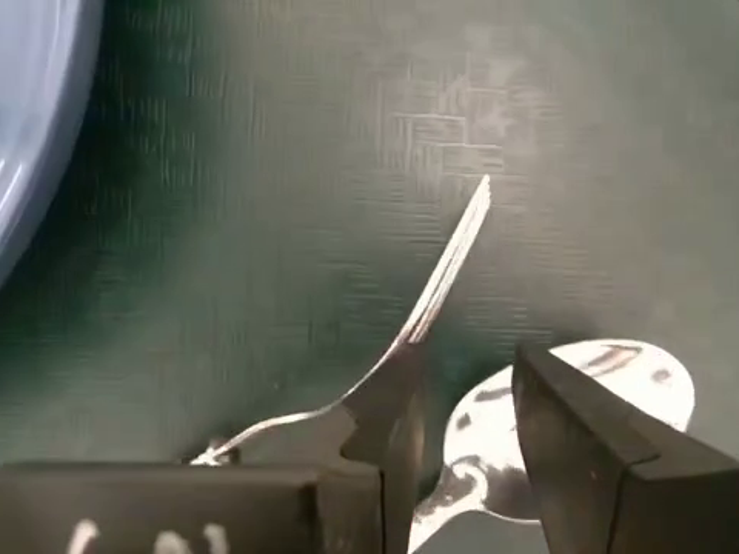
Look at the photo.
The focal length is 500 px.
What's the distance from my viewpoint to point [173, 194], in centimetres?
13.7
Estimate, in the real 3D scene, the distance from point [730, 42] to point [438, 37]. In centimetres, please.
7.8
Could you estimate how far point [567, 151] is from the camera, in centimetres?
12.7
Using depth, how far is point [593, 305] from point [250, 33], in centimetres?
11.6
